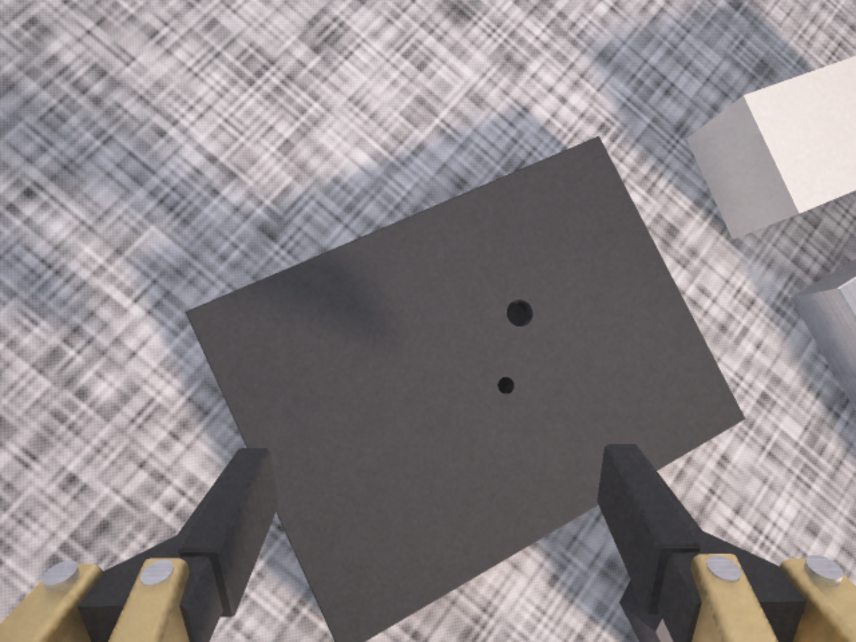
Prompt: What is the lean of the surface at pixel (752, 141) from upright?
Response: 0 degrees

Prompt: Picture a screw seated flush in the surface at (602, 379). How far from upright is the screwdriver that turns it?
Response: 0 degrees

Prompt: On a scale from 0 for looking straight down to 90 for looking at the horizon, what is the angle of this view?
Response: 11 degrees

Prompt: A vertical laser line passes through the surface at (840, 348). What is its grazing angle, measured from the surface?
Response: 0 degrees

